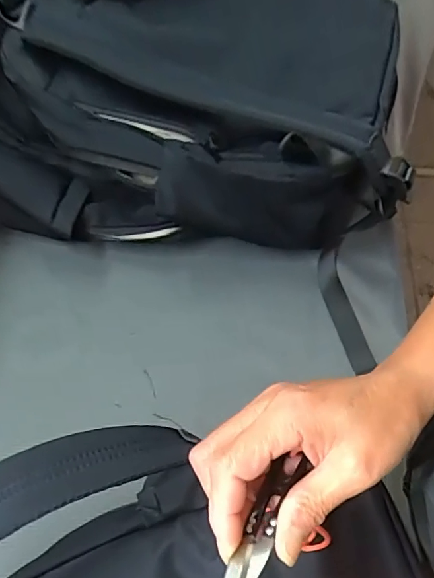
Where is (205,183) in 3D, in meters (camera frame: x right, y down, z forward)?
(-0.004, -0.080, 0.479)

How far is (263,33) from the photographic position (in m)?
0.602

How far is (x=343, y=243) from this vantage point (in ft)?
1.782

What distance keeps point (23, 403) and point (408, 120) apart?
992 millimetres

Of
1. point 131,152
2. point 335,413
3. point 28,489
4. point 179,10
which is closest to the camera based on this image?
point 335,413

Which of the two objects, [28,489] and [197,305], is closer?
[28,489]

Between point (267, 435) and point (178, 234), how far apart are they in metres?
0.369

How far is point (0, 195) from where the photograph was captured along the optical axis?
548 millimetres

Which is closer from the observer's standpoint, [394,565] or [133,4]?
[394,565]

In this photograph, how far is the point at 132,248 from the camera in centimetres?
55.3

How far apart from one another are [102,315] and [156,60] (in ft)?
0.802

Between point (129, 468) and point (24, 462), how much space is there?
5.4 centimetres

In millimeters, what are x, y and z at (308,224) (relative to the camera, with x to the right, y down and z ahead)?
(93, -54, 500)

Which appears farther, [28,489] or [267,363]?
[267,363]

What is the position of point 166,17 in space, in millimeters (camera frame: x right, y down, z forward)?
(-40, -258, 627)

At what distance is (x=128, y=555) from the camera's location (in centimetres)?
32.0

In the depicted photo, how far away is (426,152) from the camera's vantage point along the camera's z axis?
1804 millimetres

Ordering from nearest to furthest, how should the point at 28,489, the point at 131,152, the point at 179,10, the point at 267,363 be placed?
the point at 28,489 → the point at 267,363 → the point at 131,152 → the point at 179,10

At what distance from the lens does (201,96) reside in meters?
0.527

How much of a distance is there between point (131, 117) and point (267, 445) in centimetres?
41.9

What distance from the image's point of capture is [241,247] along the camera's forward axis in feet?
1.812

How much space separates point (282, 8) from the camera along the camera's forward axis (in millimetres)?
615

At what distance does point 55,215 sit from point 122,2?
0.889 feet
